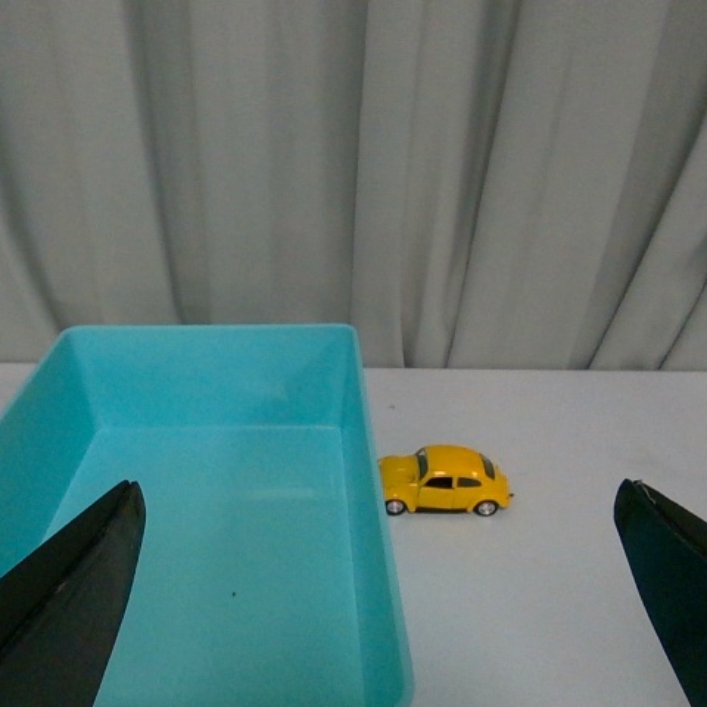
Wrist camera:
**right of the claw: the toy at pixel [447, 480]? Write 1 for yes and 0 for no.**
1

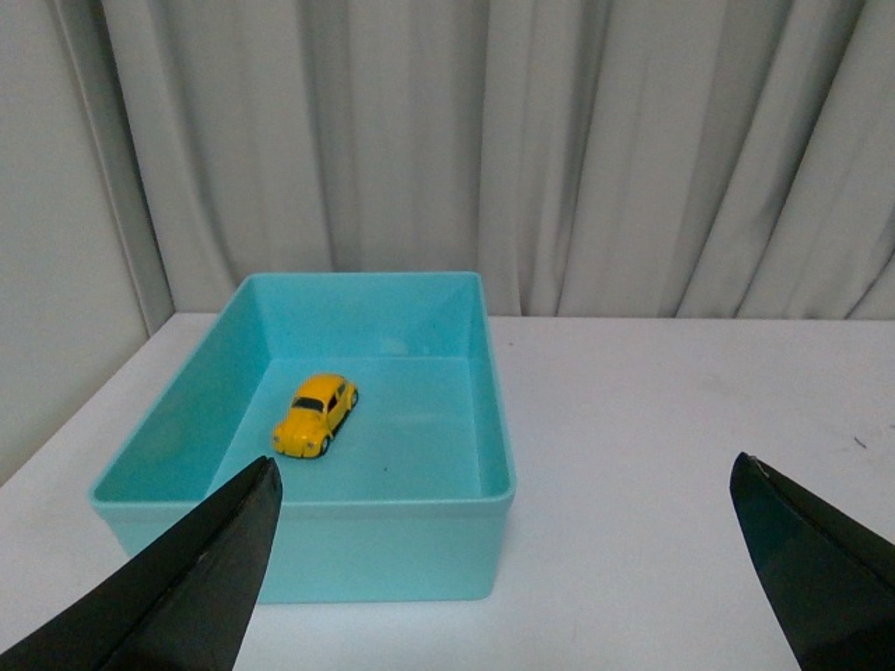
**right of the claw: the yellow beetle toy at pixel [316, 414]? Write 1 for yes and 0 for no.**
0

